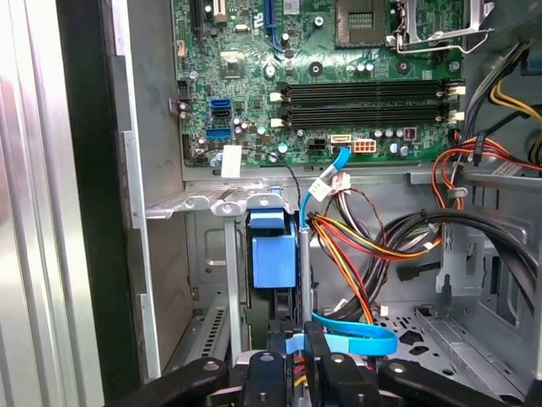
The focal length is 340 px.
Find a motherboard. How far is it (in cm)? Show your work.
Position in the image: (292, 80)
Edge pixels: (178, 83), (461, 83)
Size in the image = 461 - 178 = 283 px
Actual size ≈ 23.9 cm
Distance = focal length × actual size / size in the image = 340 × 23.9 / 283 = 28.7 cm
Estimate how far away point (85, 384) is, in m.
0.36
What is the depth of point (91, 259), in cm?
15.2
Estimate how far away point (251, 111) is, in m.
0.29
